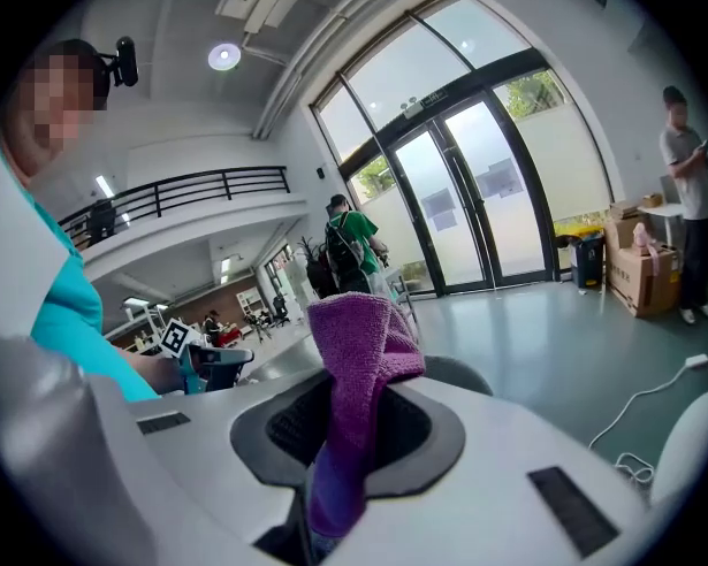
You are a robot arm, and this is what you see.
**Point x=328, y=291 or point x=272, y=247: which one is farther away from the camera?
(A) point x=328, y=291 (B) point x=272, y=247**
B

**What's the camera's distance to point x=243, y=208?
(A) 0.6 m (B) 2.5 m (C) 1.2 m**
B

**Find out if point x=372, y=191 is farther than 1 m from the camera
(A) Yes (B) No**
A

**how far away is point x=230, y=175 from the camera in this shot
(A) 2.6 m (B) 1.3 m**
A

